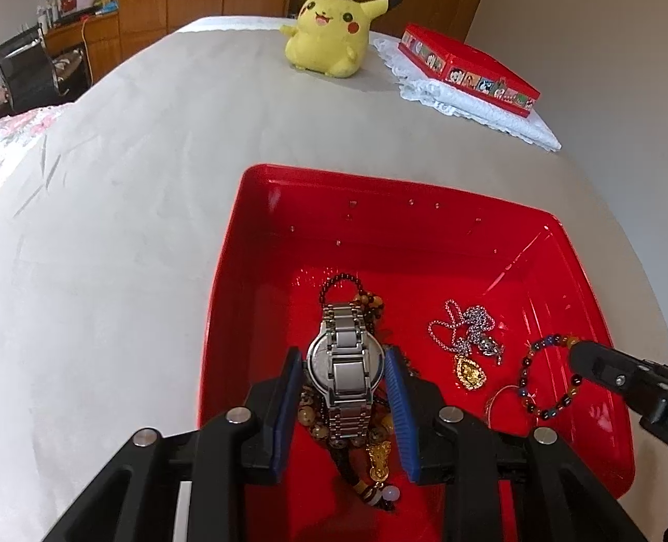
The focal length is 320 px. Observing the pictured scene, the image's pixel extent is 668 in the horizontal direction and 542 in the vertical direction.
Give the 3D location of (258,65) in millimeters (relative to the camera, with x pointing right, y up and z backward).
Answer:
(-129, 343, -441)

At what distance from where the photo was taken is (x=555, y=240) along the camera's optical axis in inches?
8.64

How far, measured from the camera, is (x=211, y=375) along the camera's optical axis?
4.76 inches

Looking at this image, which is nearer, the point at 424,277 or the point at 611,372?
the point at 611,372

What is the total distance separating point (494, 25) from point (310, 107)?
2114mm

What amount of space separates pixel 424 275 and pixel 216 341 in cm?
17.1

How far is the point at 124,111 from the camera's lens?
12.52 inches

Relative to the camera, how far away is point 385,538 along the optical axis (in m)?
0.134

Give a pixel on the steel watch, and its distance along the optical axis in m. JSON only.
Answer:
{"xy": [341, 366], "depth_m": 0.116}

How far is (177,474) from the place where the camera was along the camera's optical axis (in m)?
0.064

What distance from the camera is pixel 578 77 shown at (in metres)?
0.895

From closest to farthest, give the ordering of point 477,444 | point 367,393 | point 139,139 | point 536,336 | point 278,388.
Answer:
point 477,444 → point 278,388 → point 367,393 → point 536,336 → point 139,139

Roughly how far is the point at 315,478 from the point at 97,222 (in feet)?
0.849

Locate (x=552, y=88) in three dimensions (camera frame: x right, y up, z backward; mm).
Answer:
(1047, 890, -1084)

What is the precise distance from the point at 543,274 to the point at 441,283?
9.7 centimetres

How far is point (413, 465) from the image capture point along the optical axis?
66 millimetres

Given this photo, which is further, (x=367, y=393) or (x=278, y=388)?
(x=367, y=393)

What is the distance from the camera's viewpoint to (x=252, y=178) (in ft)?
0.611
